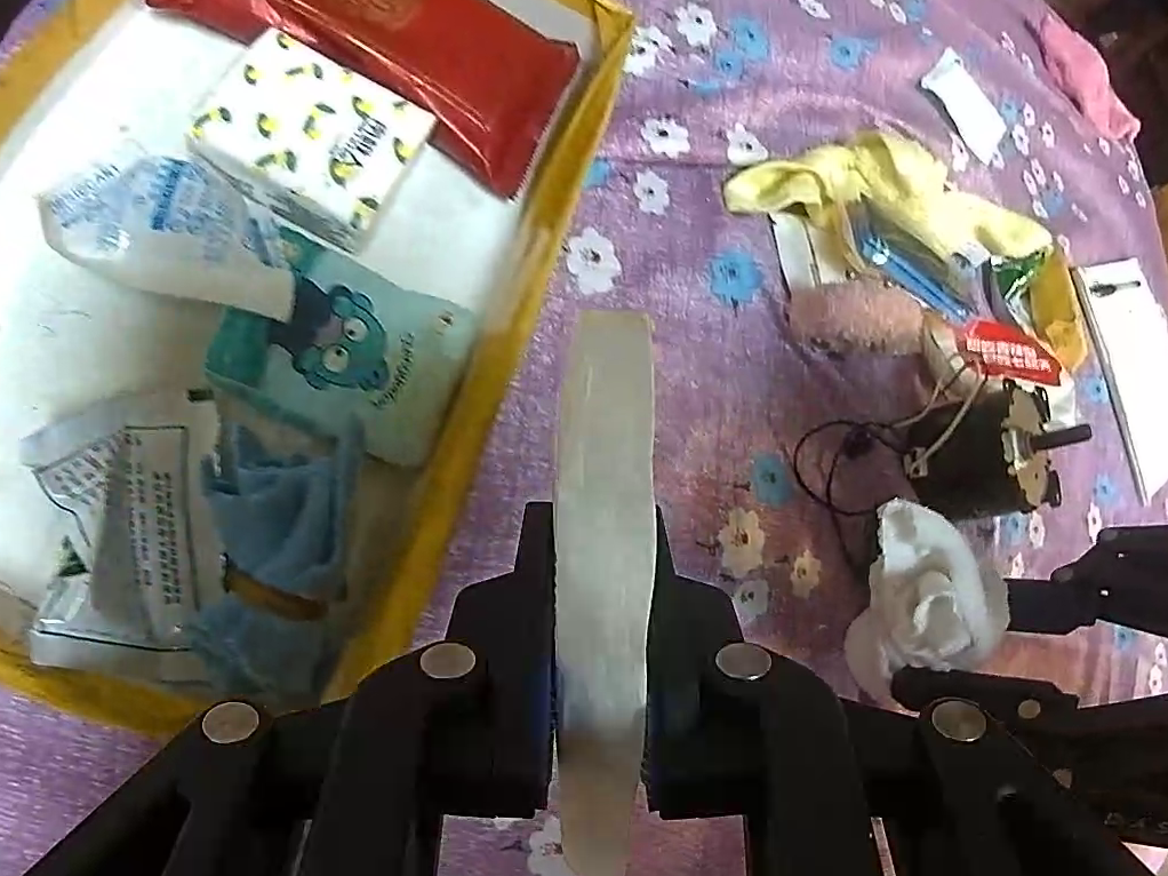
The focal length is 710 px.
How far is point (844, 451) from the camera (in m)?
0.292
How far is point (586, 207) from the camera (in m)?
0.276
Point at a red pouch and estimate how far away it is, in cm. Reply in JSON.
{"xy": [380, 37], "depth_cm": 22.7}
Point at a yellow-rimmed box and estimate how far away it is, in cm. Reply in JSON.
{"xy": [562, 208], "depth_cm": 21.9}
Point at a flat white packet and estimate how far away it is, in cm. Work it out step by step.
Position in the image: (605, 528)
Endpoints: (554, 604), (652, 604)
Apparent size = 652 − 554 = 98 px
Real size ≈ 1.2 cm
Depth = focal length × real size ÷ apparent size = 710 × 1.2 ÷ 98 = 8.7 cm
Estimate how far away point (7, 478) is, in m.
0.157
